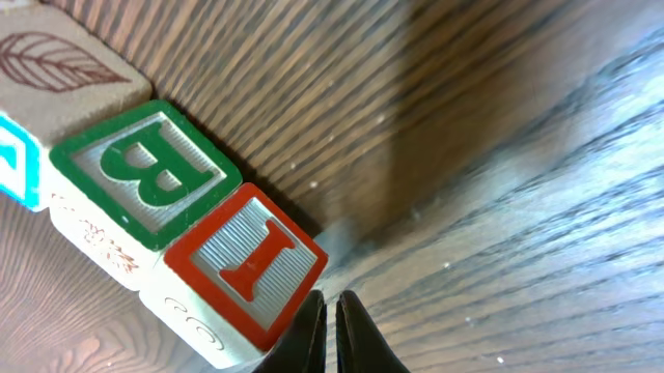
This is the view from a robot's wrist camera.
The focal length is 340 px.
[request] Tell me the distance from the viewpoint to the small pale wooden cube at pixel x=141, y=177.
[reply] About 3.1 in.
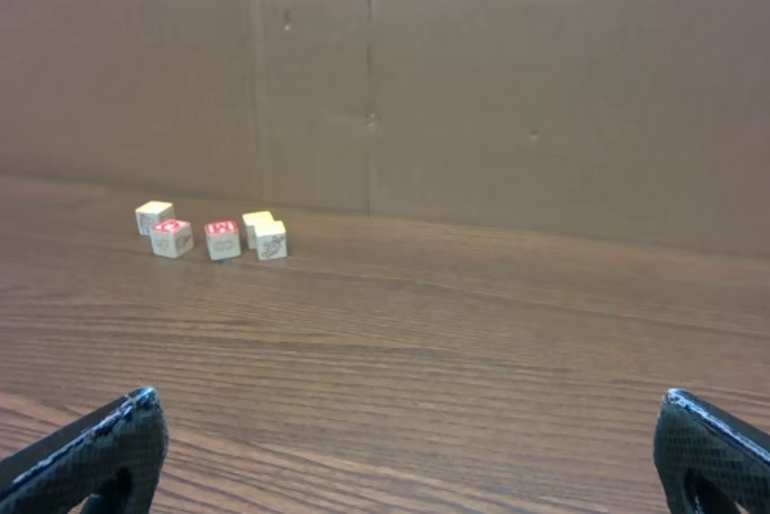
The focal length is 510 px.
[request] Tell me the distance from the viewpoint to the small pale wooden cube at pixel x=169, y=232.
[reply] About 20.8 in.
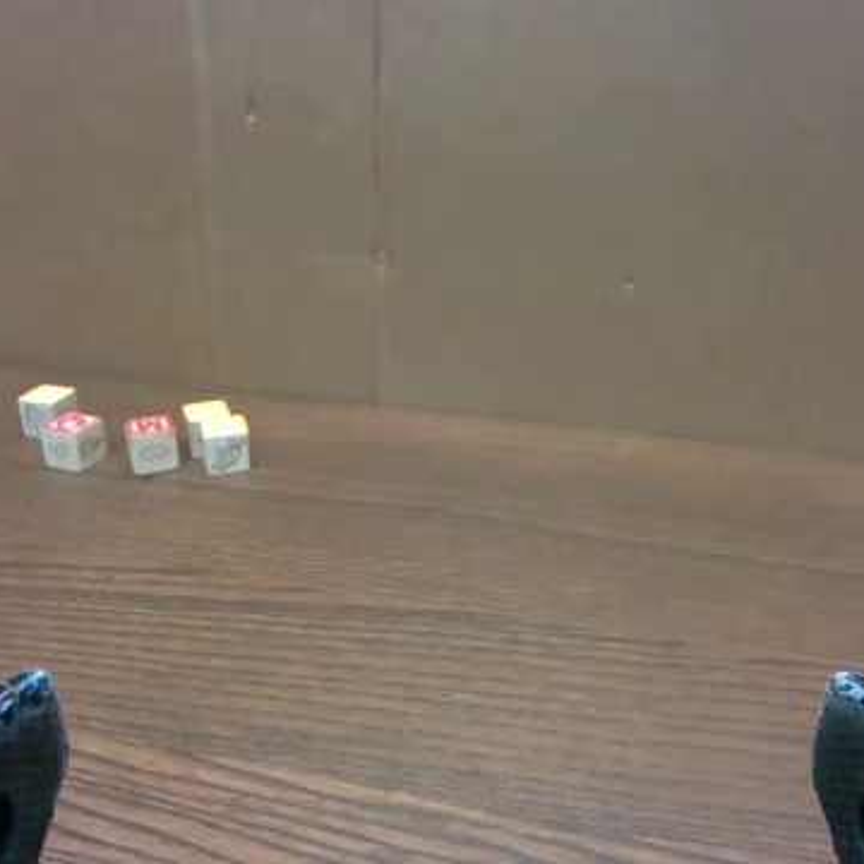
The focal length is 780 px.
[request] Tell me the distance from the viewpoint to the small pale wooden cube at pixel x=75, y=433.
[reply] About 20.8 in.
